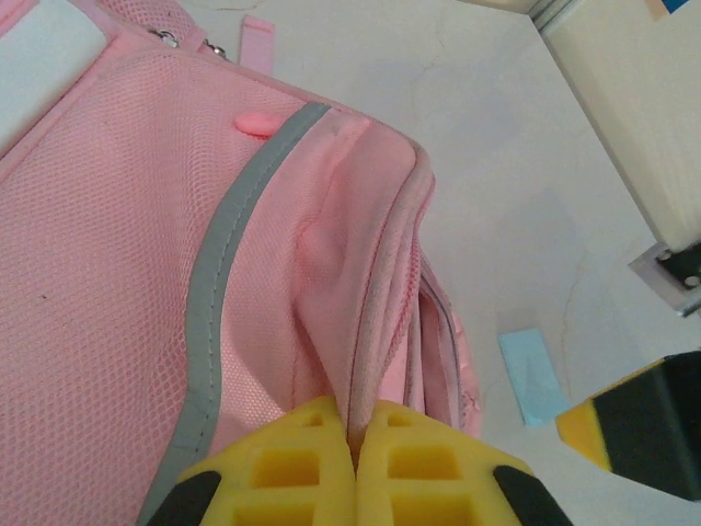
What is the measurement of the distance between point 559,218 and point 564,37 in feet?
1.16

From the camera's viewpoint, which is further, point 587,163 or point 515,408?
point 587,163

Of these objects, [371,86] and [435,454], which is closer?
[435,454]

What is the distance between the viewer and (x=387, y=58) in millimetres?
435

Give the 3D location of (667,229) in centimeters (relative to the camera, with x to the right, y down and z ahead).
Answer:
(44.4, -4.6, 59.8)

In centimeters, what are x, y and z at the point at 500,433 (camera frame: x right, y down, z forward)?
(11.3, 13.0, 32.5)

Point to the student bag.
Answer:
[110, 274]

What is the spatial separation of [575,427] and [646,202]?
0.52 meters

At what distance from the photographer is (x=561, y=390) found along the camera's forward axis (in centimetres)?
37.5

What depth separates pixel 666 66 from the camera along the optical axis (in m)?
0.56

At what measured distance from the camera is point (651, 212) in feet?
1.97

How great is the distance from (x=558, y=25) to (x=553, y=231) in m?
0.39

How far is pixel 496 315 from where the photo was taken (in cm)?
37.3

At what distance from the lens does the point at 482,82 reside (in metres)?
0.51

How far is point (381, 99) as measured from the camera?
0.41 m

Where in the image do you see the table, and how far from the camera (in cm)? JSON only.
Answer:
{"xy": [515, 143], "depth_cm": 49.5}

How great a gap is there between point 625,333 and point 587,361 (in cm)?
8.8

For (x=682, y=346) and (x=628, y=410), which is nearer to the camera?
(x=628, y=410)

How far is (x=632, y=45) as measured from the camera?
0.59 m
